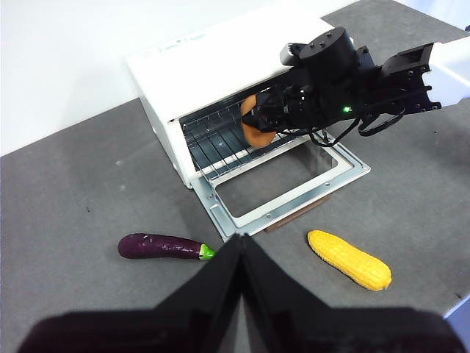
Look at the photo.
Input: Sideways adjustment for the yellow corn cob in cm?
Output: Around 18.4 cm to the right.
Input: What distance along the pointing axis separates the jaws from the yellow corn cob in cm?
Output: Approx. 30.1 cm.
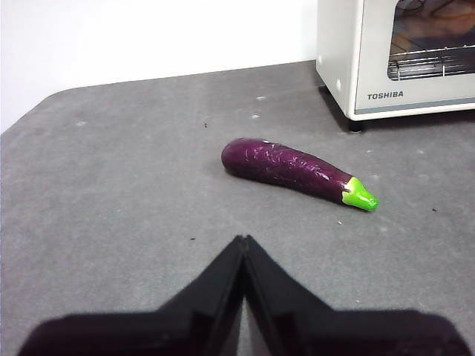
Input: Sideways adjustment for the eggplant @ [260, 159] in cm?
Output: Around 1.7 cm to the right.
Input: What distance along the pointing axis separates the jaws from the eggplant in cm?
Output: Approx. 22.8 cm.
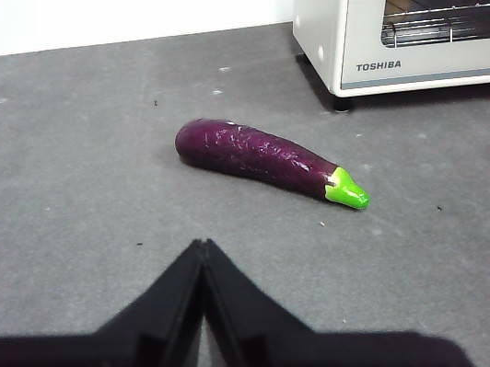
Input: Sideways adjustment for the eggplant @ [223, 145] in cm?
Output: Around 1.7 cm to the right.
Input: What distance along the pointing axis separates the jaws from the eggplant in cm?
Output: Approx. 22.8 cm.
